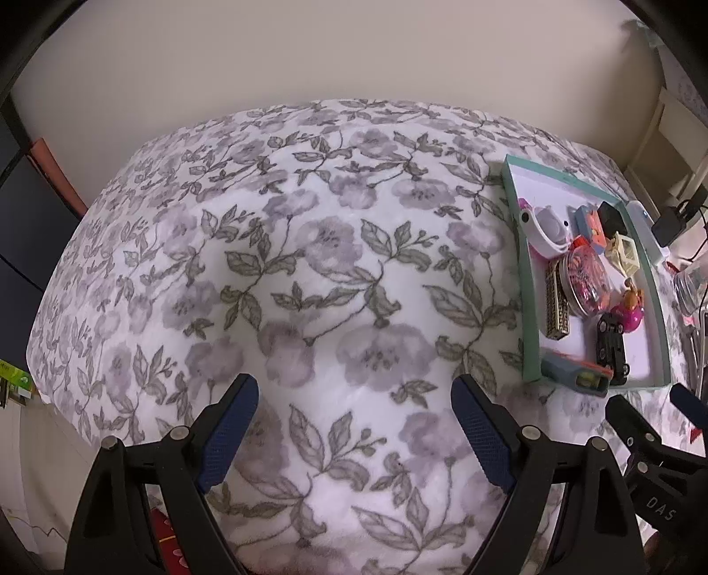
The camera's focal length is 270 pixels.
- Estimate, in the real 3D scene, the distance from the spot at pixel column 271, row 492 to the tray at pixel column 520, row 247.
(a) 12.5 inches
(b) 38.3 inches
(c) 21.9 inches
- a
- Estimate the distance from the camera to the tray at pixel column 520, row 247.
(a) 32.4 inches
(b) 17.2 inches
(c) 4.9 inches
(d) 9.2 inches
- d
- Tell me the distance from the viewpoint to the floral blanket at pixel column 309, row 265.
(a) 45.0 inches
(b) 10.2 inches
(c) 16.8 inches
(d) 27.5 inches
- b
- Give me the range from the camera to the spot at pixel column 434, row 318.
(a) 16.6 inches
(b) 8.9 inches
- b
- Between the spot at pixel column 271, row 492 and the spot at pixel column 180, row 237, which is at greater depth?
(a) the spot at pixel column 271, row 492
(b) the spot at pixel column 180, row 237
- b
